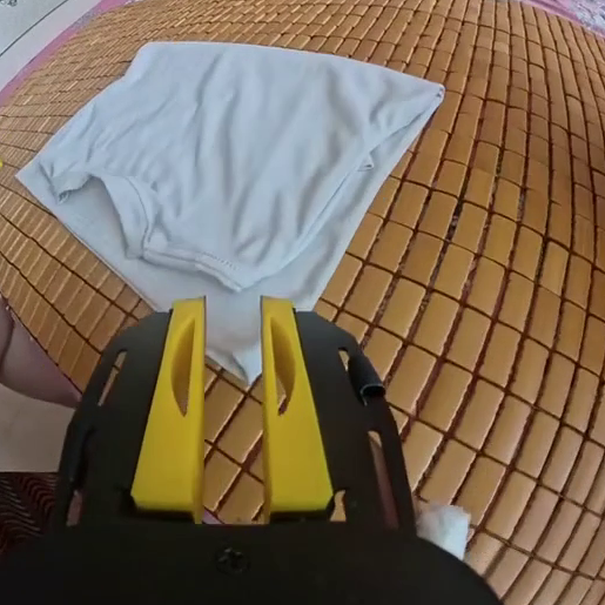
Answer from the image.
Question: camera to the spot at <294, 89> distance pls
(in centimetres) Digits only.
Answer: 30.9

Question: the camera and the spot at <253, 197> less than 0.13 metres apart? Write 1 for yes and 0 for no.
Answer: 0

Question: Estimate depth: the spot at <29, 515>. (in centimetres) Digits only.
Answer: 25.8

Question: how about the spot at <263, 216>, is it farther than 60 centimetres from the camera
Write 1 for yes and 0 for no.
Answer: 0

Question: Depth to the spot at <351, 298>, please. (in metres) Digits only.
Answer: 0.216

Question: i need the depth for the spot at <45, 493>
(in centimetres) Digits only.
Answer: 31.3

